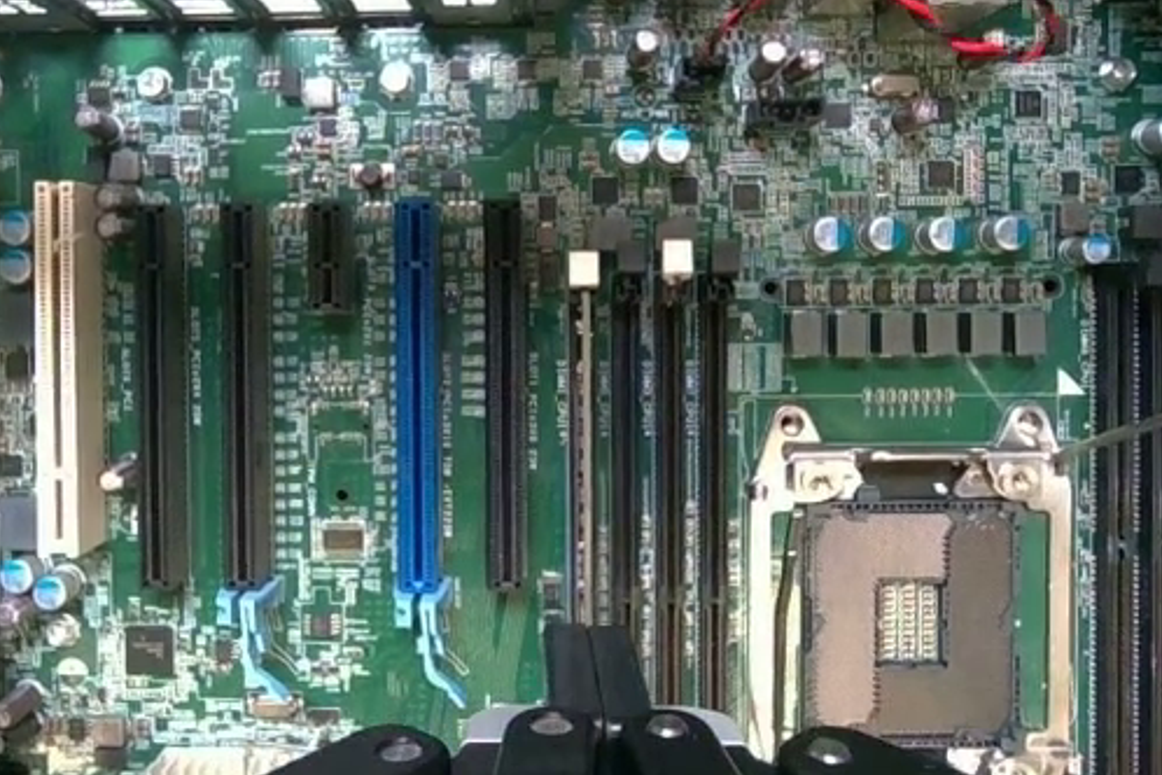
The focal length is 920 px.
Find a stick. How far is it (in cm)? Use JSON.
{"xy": [582, 440], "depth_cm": 21.8}
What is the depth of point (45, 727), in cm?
22.1
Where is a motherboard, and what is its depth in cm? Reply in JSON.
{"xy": [332, 486], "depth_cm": 22.1}
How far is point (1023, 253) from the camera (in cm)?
21.7
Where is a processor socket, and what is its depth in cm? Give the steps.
Location: (915, 615)
Edge pixels: (750, 602), (1072, 602)
Apparent span = 1072 - 750 = 322 px
Physical span: about 7.7 cm
Distance from the camera = focal length * physical span / apparent span = 920 * 7.7 / 322 = 22.0 cm
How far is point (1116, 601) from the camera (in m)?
0.213
